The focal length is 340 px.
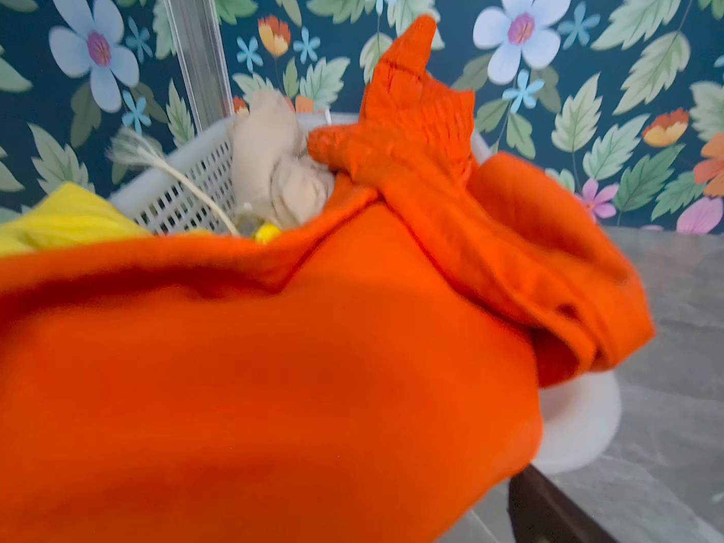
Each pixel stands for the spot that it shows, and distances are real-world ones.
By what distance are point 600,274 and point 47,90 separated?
384mm

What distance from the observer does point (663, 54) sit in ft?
1.19

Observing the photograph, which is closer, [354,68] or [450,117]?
[450,117]

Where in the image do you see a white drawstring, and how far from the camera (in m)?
(172, 171), 0.261 m

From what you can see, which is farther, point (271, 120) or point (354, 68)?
point (354, 68)

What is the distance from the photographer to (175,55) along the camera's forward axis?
40.1cm

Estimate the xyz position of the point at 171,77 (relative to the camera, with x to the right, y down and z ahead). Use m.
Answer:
(-0.223, -0.211, 0.398)

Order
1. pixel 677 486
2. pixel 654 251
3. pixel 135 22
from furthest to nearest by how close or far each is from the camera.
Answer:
pixel 654 251 > pixel 135 22 > pixel 677 486

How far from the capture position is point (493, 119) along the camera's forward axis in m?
0.41

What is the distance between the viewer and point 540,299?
9.7cm

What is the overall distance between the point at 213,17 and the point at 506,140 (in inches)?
14.58

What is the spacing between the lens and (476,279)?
0.346 ft

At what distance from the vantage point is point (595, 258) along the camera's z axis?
0.371 ft

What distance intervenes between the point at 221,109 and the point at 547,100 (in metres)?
0.39

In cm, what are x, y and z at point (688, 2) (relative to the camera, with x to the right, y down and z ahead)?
(30.0, -23.1, 34.1)

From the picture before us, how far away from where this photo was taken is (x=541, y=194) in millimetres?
142

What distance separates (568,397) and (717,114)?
1.450 ft

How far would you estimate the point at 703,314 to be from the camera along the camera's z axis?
30.3 centimetres
